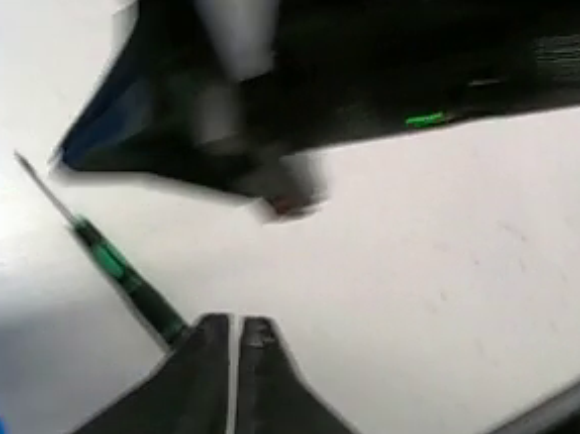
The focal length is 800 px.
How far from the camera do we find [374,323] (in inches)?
22.37

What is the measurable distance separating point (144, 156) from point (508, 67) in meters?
0.13

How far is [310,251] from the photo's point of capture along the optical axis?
55.5cm

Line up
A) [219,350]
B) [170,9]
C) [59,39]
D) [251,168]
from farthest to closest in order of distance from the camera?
1. [59,39]
2. [251,168]
3. [170,9]
4. [219,350]

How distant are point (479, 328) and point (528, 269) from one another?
3.40 inches

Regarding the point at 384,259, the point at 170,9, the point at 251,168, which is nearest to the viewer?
the point at 170,9

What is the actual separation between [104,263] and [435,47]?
0.978ft

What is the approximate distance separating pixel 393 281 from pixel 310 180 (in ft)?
1.15

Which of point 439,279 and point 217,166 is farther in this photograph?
point 439,279

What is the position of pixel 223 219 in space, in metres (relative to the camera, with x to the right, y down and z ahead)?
(-0.044, 0.002, 0.523)

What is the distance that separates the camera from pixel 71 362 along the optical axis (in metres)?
0.44

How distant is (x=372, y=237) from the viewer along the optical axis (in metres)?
0.59

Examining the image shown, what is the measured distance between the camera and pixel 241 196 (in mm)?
294

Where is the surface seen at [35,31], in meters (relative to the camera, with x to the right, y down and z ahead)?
(-0.158, -0.115, 0.488)

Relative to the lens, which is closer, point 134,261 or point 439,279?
point 134,261

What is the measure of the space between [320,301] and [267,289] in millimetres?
42

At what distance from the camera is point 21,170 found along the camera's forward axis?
0.46 meters

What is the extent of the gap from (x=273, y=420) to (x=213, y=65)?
0.14 metres

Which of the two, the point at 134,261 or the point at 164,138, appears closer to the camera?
the point at 164,138

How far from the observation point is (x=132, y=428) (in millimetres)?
89

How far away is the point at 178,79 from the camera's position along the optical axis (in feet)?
0.71

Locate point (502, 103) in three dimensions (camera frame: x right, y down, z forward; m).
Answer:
(0.058, -0.031, 0.220)

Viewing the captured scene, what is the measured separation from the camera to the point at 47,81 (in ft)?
1.58
